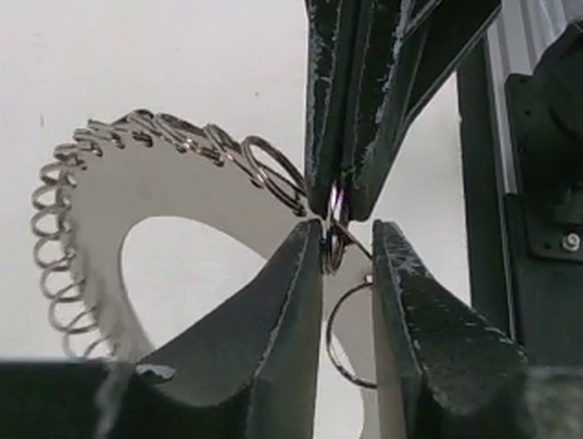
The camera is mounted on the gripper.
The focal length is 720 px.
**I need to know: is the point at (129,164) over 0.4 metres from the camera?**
No.

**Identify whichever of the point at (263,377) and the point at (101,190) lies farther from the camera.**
point at (101,190)

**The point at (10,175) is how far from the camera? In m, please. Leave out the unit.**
0.549

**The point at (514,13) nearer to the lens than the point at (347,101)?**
No.

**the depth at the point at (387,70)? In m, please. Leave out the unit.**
0.136

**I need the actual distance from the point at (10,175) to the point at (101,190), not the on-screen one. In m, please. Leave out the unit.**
0.382

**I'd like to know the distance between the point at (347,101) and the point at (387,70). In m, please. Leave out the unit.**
0.010

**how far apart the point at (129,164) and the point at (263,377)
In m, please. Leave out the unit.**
0.136

